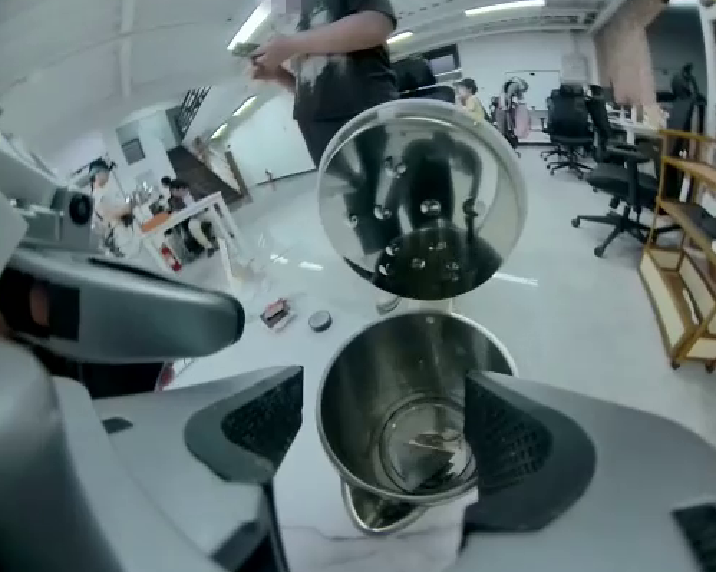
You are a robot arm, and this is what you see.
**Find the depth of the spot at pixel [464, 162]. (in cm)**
9 cm.

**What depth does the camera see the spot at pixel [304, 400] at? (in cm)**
40 cm.

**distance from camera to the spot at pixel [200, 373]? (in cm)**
52 cm.

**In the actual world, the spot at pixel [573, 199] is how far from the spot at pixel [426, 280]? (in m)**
2.42 m.

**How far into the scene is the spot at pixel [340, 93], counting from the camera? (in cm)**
47 cm.

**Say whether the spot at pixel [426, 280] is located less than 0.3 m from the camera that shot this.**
Yes.

